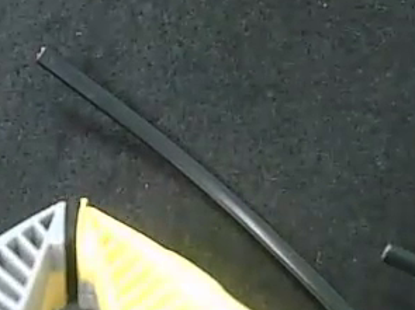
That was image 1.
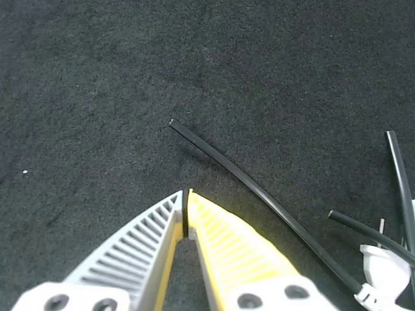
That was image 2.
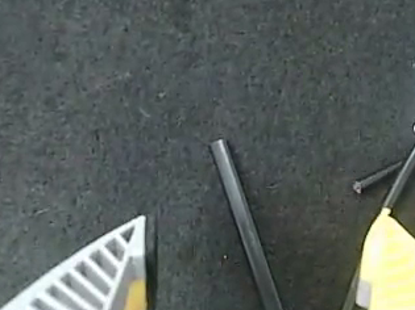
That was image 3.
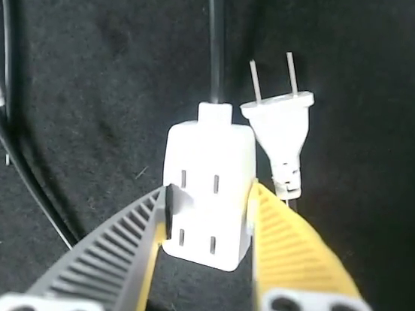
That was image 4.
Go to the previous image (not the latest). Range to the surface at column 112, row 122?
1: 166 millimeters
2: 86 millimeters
1
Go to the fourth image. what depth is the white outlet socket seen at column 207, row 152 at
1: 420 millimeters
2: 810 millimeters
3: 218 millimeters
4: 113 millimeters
4
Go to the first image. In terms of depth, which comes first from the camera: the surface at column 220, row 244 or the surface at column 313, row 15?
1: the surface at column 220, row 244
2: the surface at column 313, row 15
1
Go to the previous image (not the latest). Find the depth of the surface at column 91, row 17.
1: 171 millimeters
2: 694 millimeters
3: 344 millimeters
1
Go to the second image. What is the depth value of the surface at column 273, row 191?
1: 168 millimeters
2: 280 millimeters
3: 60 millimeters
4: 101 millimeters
1
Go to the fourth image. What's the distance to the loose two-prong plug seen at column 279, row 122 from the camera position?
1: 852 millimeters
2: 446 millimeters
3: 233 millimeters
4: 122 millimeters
4
